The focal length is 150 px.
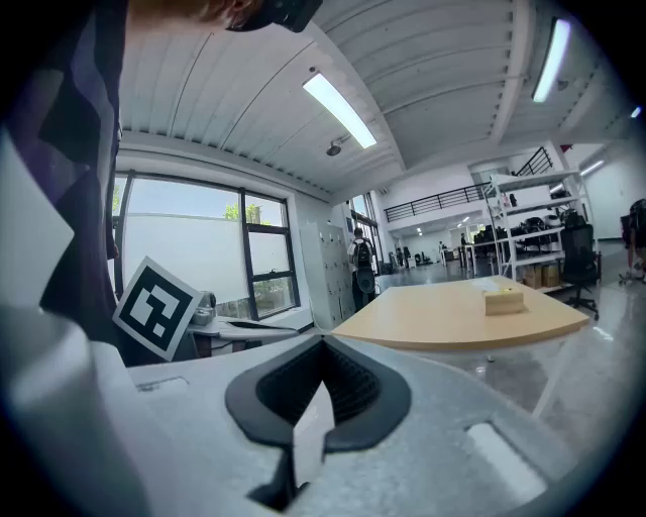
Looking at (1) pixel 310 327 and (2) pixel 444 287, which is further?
(1) pixel 310 327

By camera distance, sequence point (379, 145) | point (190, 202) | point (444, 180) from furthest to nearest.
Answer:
point (444, 180), point (379, 145), point (190, 202)

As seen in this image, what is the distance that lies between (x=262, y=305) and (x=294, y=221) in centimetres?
159.4

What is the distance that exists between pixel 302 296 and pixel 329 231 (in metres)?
1.292

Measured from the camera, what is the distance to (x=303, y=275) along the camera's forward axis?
8.938 ft

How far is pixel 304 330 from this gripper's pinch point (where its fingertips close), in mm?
2702

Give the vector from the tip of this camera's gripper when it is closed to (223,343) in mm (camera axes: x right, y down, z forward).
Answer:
(-101, 34, 26)

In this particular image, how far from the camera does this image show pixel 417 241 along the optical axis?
196.59 inches

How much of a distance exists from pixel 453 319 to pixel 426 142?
293.8cm

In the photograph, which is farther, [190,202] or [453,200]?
[453,200]

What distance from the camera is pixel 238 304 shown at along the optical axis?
199.7cm

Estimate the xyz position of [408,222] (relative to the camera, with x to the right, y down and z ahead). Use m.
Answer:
(2.851, -1.344, 4.774)

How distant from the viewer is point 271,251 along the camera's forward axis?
100.38 inches

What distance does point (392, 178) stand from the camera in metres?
2.665

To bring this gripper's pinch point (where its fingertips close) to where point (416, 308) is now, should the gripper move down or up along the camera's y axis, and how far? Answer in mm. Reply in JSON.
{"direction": "down", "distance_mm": 198}

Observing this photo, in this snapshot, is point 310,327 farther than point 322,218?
No

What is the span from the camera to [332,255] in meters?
2.662

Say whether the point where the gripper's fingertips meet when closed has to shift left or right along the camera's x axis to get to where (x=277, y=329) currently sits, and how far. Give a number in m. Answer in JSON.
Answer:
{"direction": "left", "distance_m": 0.057}

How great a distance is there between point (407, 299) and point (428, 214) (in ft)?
15.942

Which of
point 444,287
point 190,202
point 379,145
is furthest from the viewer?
point 379,145

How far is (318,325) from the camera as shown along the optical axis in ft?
8.465

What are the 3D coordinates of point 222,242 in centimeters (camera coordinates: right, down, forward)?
(-146.7, -26.9, 192.5)

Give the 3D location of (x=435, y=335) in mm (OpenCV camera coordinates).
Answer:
(382, 257, 430)

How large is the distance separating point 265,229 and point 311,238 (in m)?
0.805

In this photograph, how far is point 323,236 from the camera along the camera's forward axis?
100.12 inches

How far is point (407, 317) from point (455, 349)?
30.3cm

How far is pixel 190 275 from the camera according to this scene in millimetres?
1547
